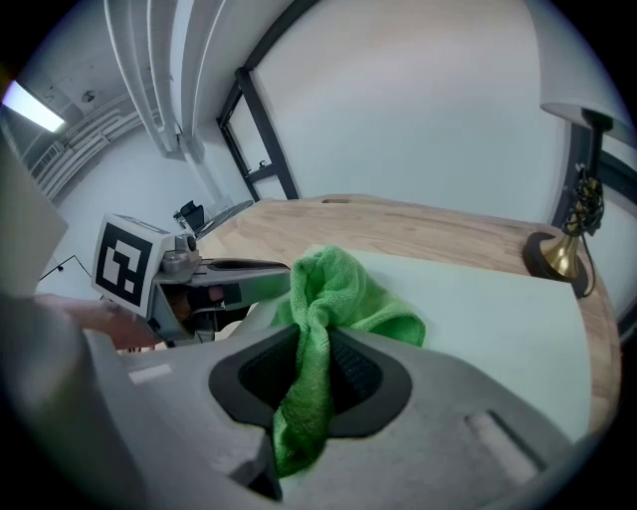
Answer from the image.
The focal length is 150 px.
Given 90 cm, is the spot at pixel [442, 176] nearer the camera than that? Yes
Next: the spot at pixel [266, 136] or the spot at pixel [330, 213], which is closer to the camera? The spot at pixel [330, 213]
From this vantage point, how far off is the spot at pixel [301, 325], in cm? 9.6 cm
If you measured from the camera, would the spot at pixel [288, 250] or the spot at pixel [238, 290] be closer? The spot at pixel [238, 290]
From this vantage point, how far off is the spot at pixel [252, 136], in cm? 119.1 cm
